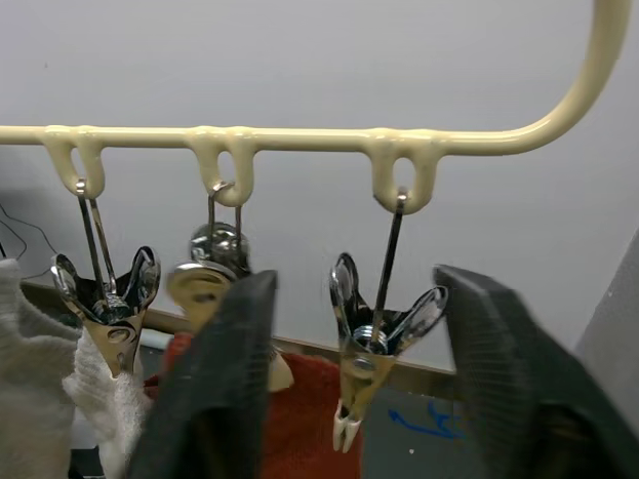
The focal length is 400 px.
Compare the spot at pixel column 241, row 171 with the spot at pixel column 590, row 84: which one is closer to the camera?
(A) the spot at pixel column 241, row 171
(B) the spot at pixel column 590, row 84
(B)
If you measured straight from the spot at pixel column 590, row 84 to the spot at pixel column 594, row 298 with a ruler, what would you get?
(A) 33.5 inches
(B) 19.5 inches
(A)
Estimate depth: the spot at pixel column 610, row 249.
(A) 27.9 inches
(B) 70.0 inches
(C) 44.2 inches
(A)
how far is it the spot at pixel column 241, row 171 to the spot at pixel column 504, row 138
(A) 7.5 inches
(B) 3.5 inches
(C) 0.8 inches
(D) 1.6 inches
(B)
Please identify which of the spot at pixel column 594, row 298 and the spot at pixel column 364, row 16 is nearest the camera.
(A) the spot at pixel column 364, row 16
(B) the spot at pixel column 594, row 298
(A)
